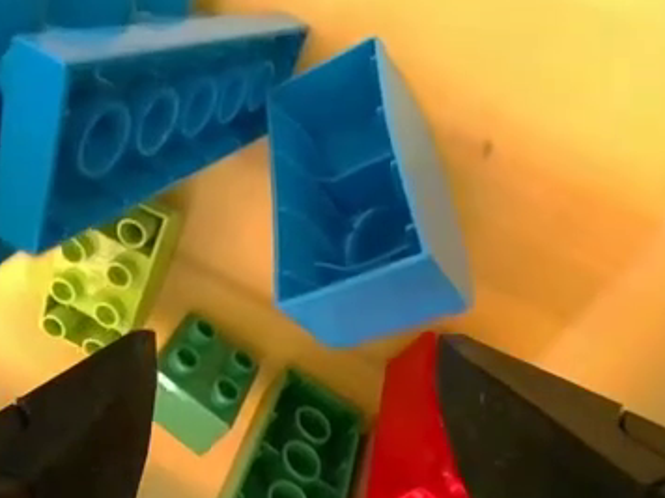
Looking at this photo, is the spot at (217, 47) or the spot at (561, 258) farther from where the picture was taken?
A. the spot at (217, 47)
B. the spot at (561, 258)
B
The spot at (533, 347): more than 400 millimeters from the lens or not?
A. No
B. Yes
A
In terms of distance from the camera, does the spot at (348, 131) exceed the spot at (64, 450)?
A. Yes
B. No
A
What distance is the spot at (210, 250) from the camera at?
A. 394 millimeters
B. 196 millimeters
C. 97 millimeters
B
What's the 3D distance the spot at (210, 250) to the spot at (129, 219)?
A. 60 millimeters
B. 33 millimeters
B
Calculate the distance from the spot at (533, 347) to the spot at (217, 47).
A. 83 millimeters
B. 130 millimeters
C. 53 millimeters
B
